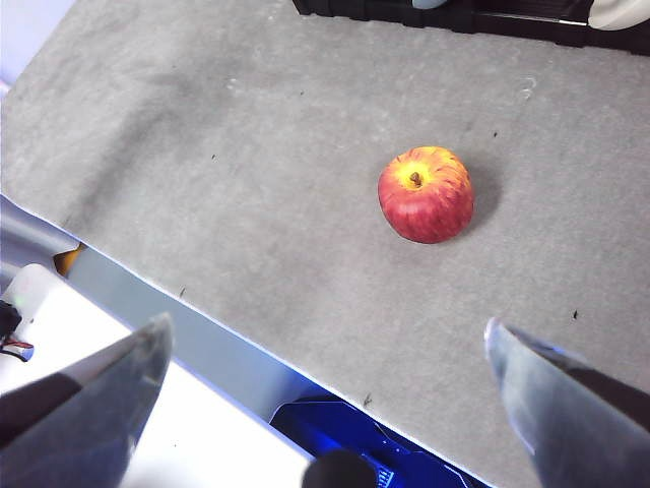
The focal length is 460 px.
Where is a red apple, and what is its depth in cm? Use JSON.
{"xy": [426, 194], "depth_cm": 33.1}
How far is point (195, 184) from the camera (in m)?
0.513
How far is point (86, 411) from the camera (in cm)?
8.9
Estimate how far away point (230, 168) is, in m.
0.503
